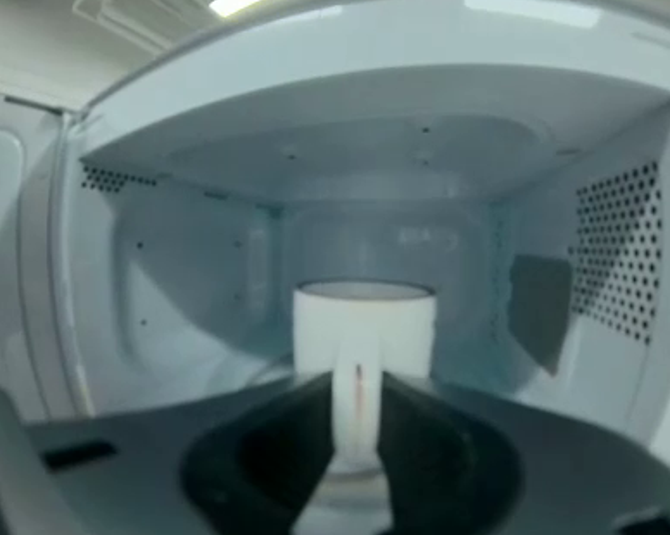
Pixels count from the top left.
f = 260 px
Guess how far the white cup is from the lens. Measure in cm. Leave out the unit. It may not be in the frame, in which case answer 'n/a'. 10.6
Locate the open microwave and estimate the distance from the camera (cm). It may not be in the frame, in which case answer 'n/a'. (x=183, y=244), 22.5cm
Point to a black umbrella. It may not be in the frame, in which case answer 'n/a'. n/a
